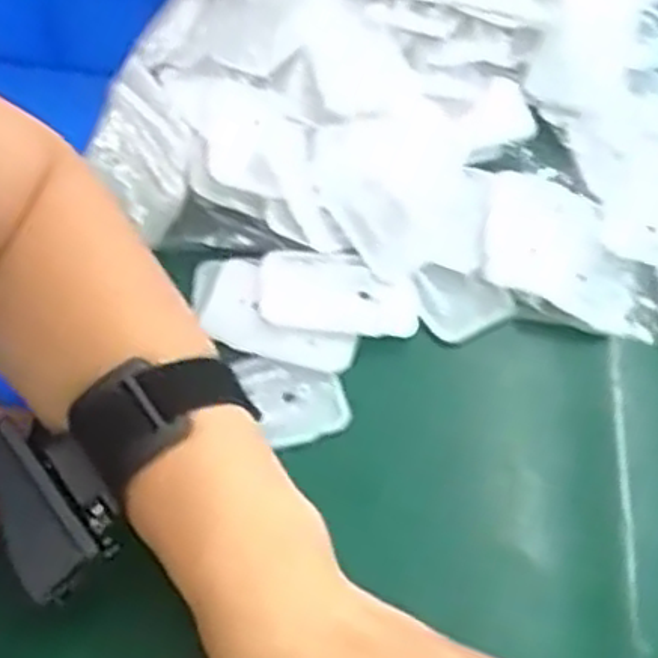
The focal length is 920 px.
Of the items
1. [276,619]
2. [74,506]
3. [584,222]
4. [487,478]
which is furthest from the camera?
[584,222]

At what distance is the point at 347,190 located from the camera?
424mm

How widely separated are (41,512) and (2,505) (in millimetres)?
15

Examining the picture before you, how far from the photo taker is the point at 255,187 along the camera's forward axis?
1.387 ft

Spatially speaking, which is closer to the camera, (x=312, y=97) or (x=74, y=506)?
(x=74, y=506)

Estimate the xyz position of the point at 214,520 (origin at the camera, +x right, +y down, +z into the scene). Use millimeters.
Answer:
(-37, 61, 298)

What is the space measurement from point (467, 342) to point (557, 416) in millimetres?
51

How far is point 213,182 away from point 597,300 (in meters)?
0.182

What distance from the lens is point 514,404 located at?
1.275 ft

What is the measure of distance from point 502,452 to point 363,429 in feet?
0.190

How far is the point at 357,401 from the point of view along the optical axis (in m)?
0.394

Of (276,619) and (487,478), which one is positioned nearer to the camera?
(276,619)

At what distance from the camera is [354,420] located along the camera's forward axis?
1.278 feet

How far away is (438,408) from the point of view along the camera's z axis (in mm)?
390

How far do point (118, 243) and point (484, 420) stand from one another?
0.544 ft

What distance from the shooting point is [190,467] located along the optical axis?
11.97 inches

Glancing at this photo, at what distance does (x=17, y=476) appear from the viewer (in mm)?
321

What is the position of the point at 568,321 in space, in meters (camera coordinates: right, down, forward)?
(0.107, -0.004, 0.408)

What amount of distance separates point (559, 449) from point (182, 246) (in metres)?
0.196

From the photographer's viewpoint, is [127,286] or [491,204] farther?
[491,204]

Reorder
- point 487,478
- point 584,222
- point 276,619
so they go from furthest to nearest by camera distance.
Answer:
point 584,222 > point 487,478 > point 276,619

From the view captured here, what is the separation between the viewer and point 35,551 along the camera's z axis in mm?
312

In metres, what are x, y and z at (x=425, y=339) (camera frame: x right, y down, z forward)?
(0.043, 0.004, 0.409)
